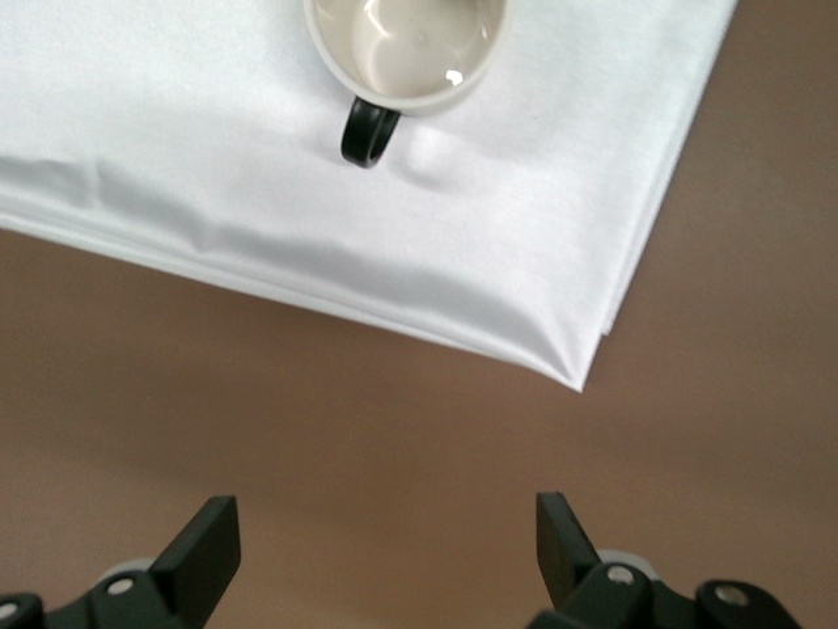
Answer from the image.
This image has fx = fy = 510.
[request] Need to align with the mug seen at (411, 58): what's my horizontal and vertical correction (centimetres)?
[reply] Right 1 cm, up 20 cm.
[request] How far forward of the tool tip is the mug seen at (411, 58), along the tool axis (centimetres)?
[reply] 16 cm.
